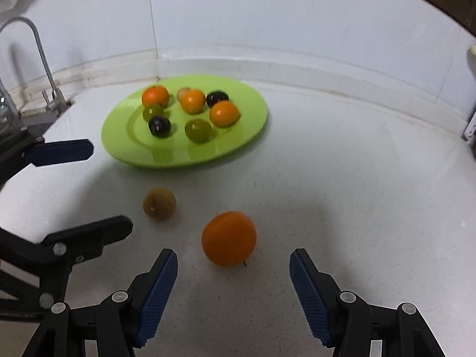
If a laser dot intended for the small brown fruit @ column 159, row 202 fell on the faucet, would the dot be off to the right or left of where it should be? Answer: left
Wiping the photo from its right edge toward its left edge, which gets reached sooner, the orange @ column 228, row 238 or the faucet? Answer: the orange
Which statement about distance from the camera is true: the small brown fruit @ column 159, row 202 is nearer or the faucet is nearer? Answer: the small brown fruit is nearer
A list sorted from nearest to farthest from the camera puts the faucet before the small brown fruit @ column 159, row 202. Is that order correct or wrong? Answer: wrong
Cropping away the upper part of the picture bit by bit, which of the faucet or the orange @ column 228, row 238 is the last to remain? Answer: the orange
